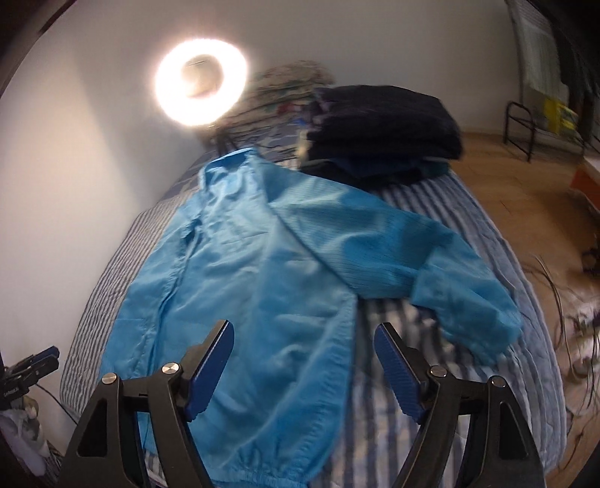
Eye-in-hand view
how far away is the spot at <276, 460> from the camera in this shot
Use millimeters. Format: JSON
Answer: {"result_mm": 167}
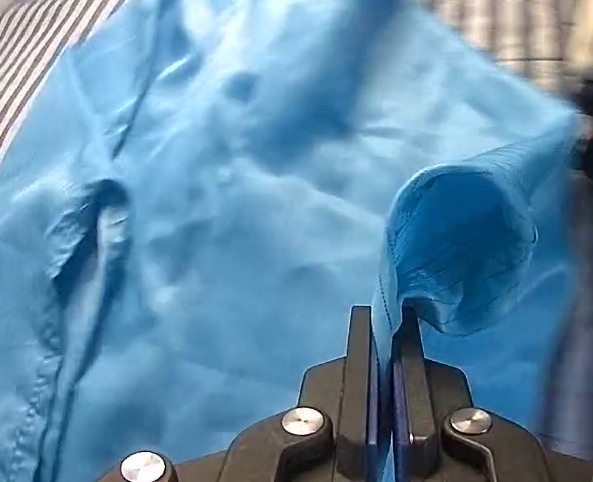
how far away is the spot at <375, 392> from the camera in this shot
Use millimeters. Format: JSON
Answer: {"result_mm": 93}
